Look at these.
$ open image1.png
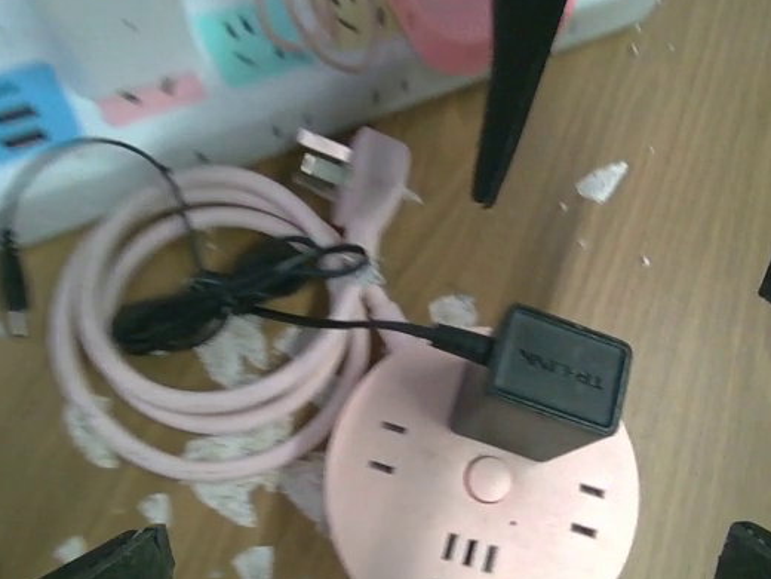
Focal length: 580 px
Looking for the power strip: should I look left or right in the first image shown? Left.
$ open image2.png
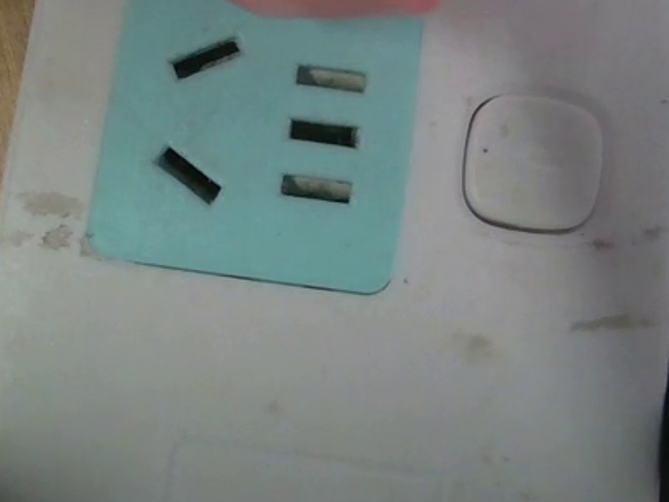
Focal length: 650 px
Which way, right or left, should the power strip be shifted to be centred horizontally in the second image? Left.
